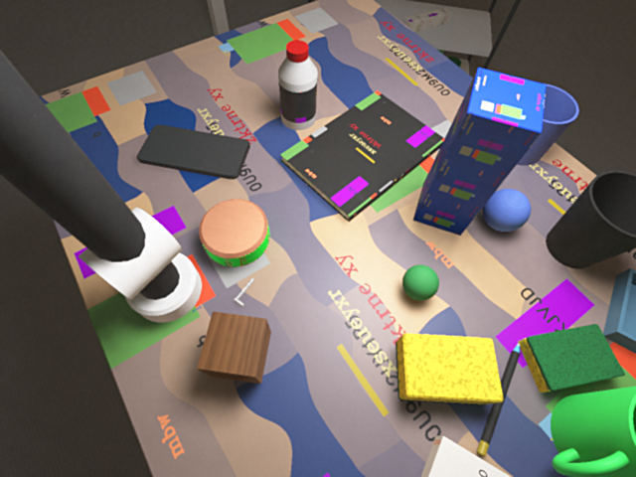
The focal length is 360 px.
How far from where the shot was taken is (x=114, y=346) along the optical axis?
406 millimetres

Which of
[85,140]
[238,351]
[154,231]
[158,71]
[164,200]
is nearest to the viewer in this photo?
[154,231]

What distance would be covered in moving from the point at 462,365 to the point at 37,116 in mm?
403

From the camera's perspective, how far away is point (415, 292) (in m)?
0.416

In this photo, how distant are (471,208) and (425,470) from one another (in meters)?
0.288

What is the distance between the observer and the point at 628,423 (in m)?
0.289

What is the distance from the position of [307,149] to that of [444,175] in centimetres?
21.4

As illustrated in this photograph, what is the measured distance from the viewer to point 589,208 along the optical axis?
396mm

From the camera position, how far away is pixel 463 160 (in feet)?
1.242

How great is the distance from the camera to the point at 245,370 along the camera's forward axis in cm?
34.5

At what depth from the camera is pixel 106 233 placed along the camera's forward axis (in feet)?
0.923

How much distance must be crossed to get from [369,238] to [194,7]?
2.046 metres

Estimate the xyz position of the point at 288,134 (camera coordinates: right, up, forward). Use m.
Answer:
(-0.046, 0.164, 0.567)

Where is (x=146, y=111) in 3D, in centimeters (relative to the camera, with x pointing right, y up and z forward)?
(-27.7, 20.5, 58.1)

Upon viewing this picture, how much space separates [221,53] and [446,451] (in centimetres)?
69.5

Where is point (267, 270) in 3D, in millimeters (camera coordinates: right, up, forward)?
(-64, -41, 456)

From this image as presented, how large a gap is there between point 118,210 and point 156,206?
224 mm

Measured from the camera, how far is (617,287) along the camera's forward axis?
45.2 cm

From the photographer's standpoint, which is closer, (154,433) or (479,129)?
(479,129)

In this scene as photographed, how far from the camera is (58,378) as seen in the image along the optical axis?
104.0 centimetres

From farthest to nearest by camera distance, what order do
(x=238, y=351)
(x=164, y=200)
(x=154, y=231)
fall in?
(x=164, y=200) > (x=238, y=351) > (x=154, y=231)

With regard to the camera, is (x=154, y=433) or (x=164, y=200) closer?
(x=154, y=433)
